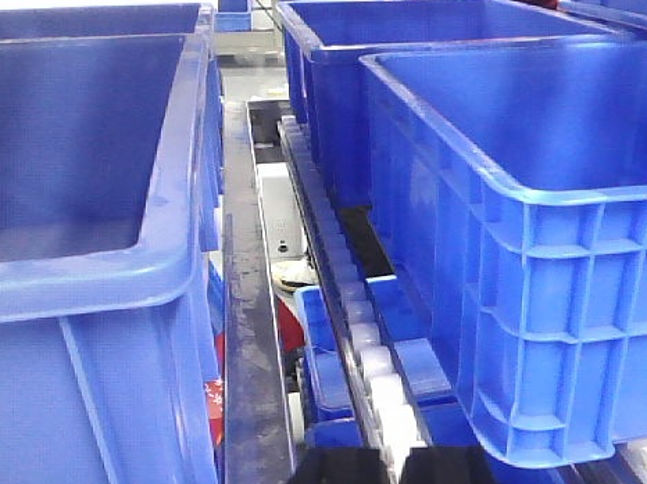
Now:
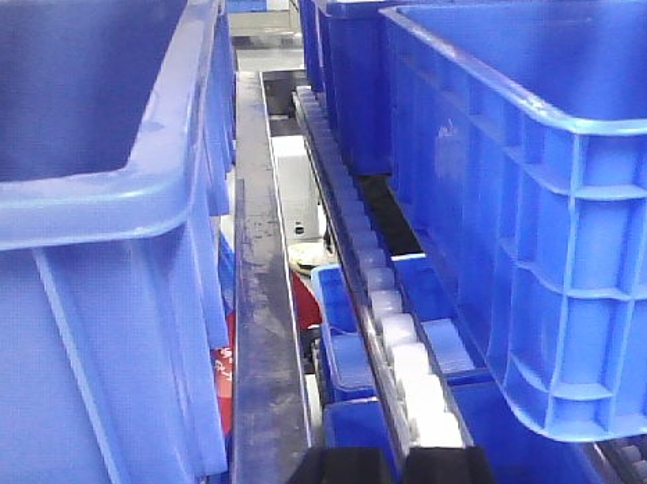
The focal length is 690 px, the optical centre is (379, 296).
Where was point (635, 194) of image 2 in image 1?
[578, 254]
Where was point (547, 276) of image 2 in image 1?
[506, 321]
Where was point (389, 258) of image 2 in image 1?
[368, 289]
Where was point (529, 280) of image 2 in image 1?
[491, 323]
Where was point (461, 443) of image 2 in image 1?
hidden
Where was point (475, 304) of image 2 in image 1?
[446, 339]
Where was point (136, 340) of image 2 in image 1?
[143, 388]
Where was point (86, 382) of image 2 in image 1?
[99, 424]
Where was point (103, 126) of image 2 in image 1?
[98, 165]
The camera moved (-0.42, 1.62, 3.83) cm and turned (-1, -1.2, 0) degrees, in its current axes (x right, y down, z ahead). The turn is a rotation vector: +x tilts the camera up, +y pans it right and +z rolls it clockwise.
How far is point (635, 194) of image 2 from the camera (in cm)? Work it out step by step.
Match in image 1: (578, 254)
Lens distortion: small
With the camera's turn undone = (578, 254) rotated by (1, 1.2, 0) degrees = (594, 242)
Shift in y = 242 − 194 = 48 px
Pixels from centre = 242 − 296 = -54 px
Depth = (focal length × move down − pixels from centre × move ahead) ÷ shift = (690 × 1.62 − (-54) × 3.83) ÷ 48 = (1117.8 − (-206.82)) ÷ 48 = 1324.62 ÷ 48 = 27.6 cm
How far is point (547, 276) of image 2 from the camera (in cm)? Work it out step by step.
Match in image 1: (506, 321)
Lens distortion: small
With the camera's turn undone = (506, 321) rotated by (1, 1.2, 0) degrees = (521, 309)
Shift in y = 309 − 276 = 33 px
Pixels from centre = 309 − 296 = 13 px
Depth = (focal length × move down − pixels from centre × move ahead) ÷ shift = (690 × 1.62 − 13 × 3.83) ÷ 33 = (1117.8 − 49.79) ÷ 33 = 1068.01 ÷ 33 = 32.4 cm
